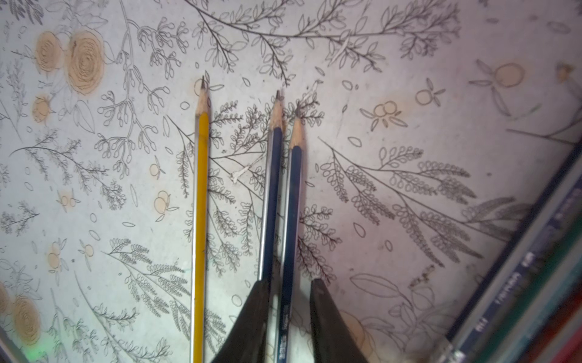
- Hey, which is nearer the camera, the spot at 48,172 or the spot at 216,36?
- The spot at 216,36
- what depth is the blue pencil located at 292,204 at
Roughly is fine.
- 97 mm
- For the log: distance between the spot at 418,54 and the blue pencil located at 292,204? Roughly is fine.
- 79 mm
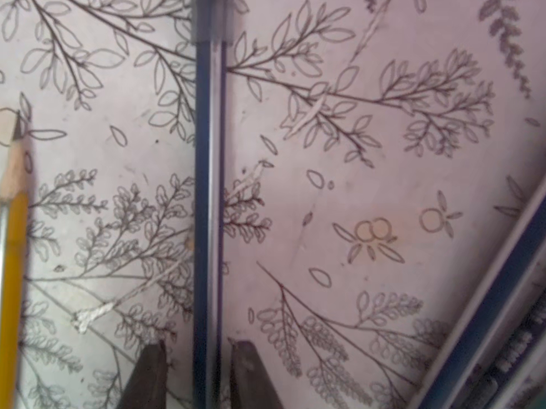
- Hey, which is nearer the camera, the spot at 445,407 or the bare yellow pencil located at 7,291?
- The bare yellow pencil located at 7,291
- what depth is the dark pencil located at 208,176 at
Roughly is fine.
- 91 mm
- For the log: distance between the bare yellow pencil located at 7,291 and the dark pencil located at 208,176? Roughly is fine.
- 57 mm
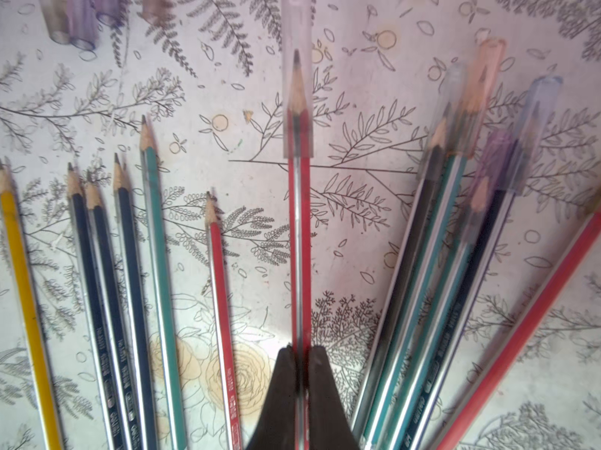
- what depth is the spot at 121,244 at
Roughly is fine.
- 133 mm
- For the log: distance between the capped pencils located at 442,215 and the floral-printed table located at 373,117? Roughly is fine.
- 53 mm
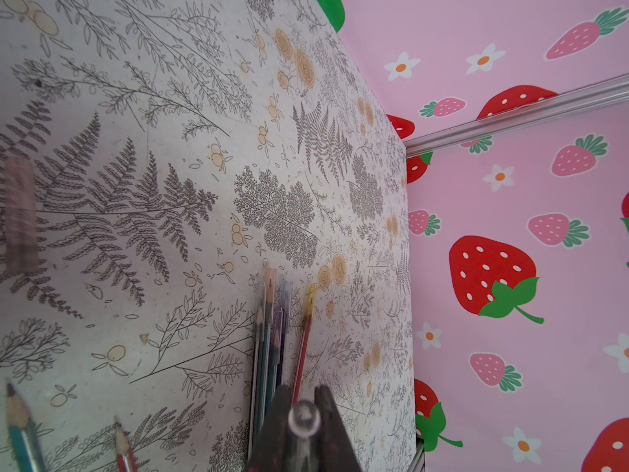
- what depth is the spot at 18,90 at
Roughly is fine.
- 117 mm
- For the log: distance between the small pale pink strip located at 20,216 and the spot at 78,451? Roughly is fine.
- 107 mm
